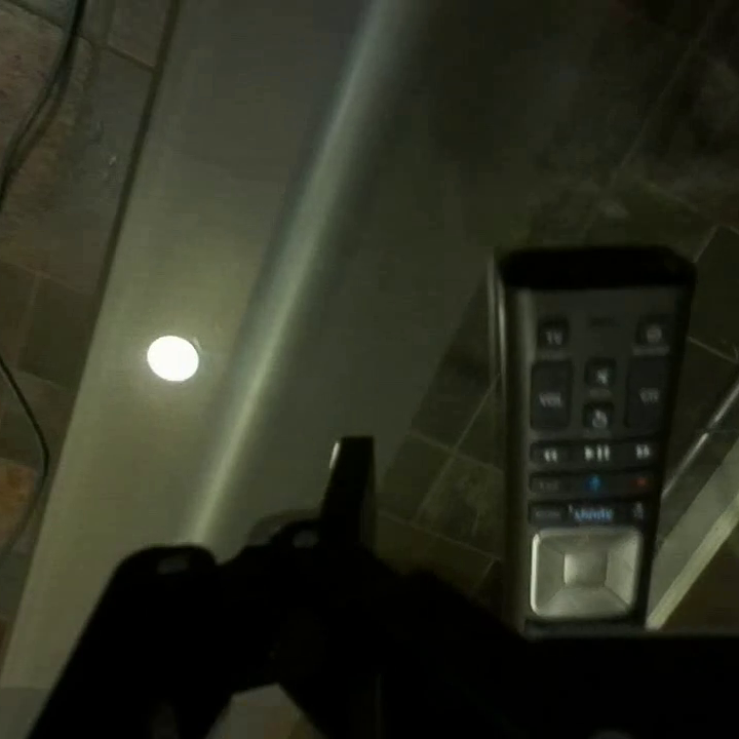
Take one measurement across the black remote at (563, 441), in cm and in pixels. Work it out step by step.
Real size ≈ 4.5 cm
Endpoints: (504, 443), (666, 439)
Size in pixels = √((666 - 504)² + (443 - 439)²) = 162 px
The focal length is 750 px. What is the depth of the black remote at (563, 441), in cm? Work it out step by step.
Distance = focal length · real size / size in pixels = 750 · 4.5 / 162 = 20.8 cm
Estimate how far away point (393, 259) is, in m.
0.221
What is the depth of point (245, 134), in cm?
20.5
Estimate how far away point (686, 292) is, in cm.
19.2
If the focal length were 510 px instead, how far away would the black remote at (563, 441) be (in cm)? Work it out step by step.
Distance = focal length · real size / size in pixels = 510 · 4.5 / 162 = 14.2 cm
